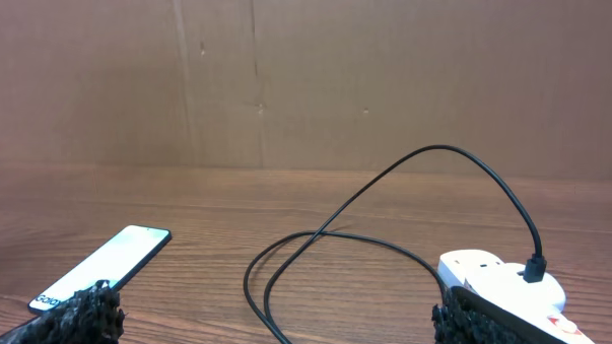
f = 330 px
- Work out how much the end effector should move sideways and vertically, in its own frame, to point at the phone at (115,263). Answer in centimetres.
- To line the gripper up with the phone at (115,263) in its own frame, it should move 20.6 centimetres left and 18.3 centimetres down.
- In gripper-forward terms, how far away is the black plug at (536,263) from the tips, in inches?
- About 5.5 inches.
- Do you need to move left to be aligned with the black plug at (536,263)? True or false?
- False
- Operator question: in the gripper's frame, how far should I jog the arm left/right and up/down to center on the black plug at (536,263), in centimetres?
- The gripper should go 20.1 centimetres right and 9.7 centimetres down.
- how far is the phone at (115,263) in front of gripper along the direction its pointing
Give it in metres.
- Roughly 0.245 metres ahead of the tips.
